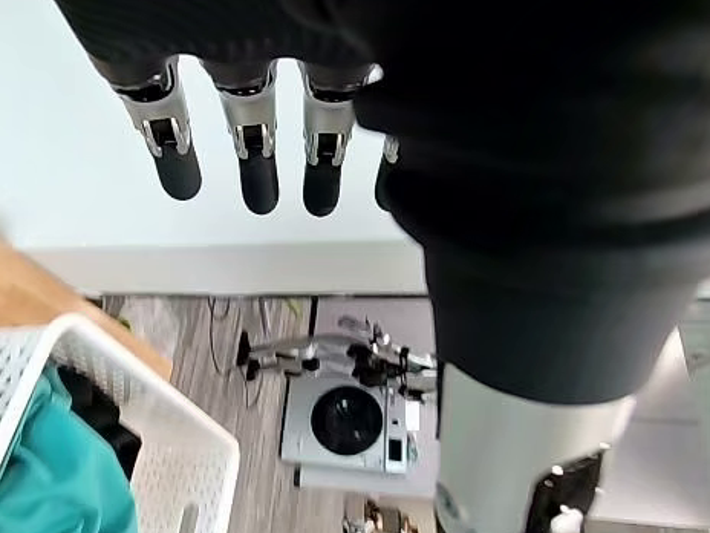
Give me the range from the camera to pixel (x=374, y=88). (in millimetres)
63 millimetres

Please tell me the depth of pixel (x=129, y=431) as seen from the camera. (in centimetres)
42.7 centimetres

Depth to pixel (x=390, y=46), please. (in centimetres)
5.7 centimetres

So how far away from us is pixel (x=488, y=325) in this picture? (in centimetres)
7.4 centimetres

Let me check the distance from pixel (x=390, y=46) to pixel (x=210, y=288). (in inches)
16.2 inches

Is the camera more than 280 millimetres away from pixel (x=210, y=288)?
yes

